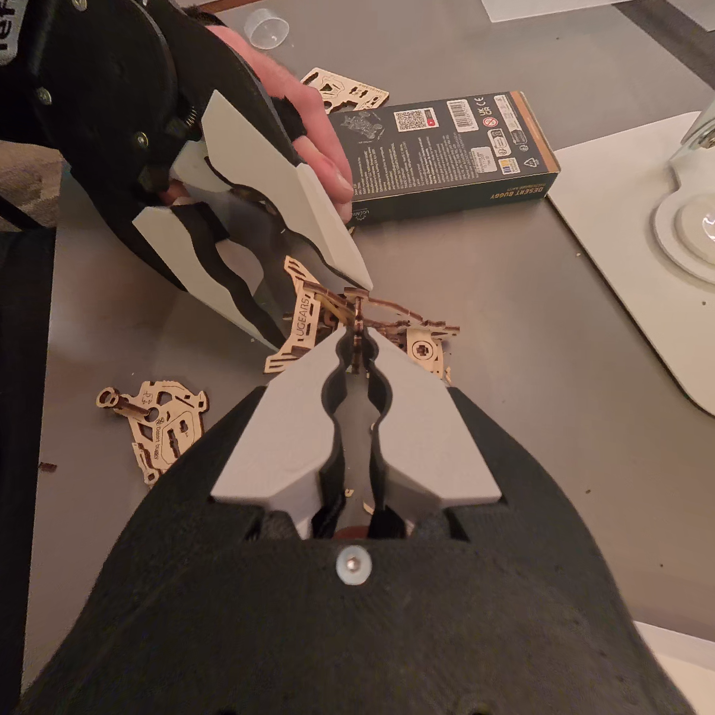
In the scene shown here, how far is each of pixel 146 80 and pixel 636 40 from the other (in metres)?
0.431

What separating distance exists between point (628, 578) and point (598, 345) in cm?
12.5

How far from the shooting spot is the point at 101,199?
147mm

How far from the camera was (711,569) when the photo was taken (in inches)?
5.79

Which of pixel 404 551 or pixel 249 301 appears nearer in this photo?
pixel 404 551

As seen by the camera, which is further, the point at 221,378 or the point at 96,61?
the point at 221,378

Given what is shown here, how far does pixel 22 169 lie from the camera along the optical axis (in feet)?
4.219

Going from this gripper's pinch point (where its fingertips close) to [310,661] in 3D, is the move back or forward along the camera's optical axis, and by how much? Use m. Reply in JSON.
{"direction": "back", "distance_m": 0.113}

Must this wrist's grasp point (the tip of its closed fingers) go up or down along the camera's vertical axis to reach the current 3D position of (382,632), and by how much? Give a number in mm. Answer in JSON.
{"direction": "down", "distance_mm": 54}

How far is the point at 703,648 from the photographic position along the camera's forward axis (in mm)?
132

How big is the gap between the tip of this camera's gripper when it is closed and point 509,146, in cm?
18.9

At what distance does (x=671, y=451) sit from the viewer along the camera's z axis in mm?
166

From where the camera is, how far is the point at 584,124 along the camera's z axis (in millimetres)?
254

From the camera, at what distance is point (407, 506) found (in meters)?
0.070

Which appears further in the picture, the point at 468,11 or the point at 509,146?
the point at 468,11

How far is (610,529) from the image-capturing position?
0.156 meters

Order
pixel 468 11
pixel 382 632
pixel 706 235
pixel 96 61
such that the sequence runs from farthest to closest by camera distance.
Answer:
1. pixel 468 11
2. pixel 706 235
3. pixel 96 61
4. pixel 382 632

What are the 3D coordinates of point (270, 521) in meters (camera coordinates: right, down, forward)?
(-0.017, 0.032, 0.058)

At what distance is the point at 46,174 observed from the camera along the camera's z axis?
1264 mm

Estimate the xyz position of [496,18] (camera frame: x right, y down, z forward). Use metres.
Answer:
(0.144, -0.352, 0.312)

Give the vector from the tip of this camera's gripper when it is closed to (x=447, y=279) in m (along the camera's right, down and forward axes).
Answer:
(0.064, -0.041, 0.062)

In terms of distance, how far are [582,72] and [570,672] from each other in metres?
0.424

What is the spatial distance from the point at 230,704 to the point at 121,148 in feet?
0.614

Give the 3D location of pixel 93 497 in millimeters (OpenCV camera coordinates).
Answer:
(-159, 84, 180)

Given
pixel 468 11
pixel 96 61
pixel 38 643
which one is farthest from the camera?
pixel 468 11

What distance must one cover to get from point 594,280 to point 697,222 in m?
0.075
